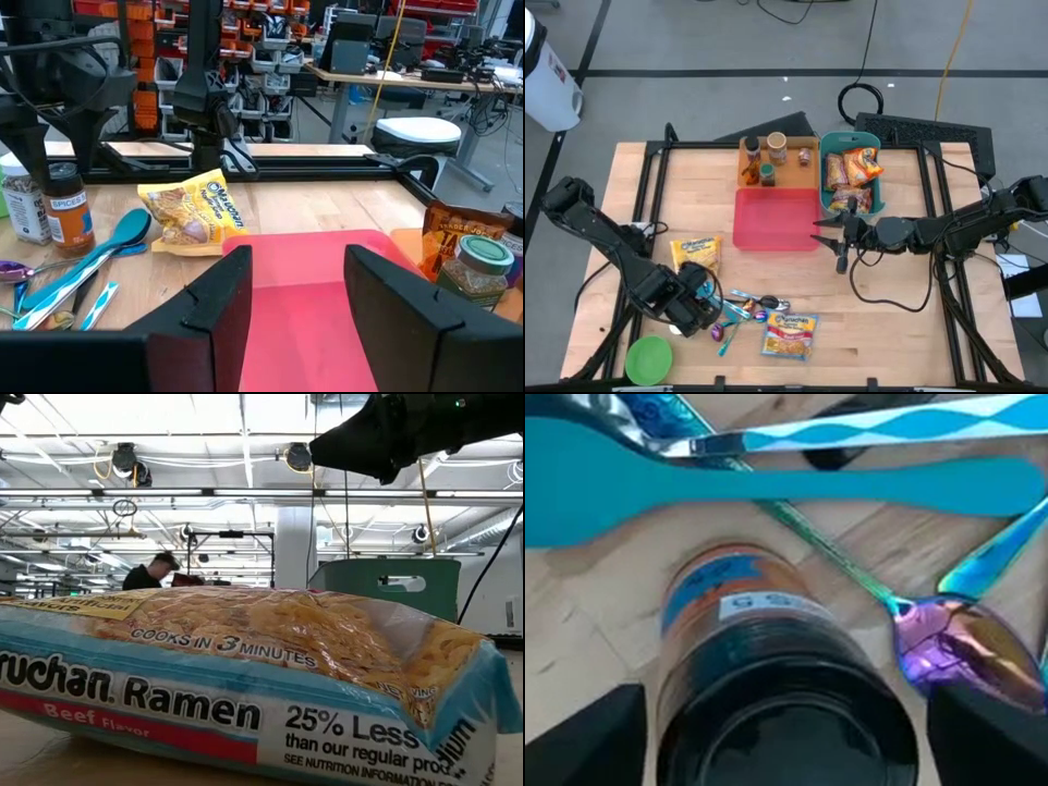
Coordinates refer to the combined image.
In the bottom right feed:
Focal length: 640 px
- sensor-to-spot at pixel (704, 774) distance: 102 mm
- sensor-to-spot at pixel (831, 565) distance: 208 mm
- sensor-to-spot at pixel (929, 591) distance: 216 mm
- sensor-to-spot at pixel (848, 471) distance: 196 mm
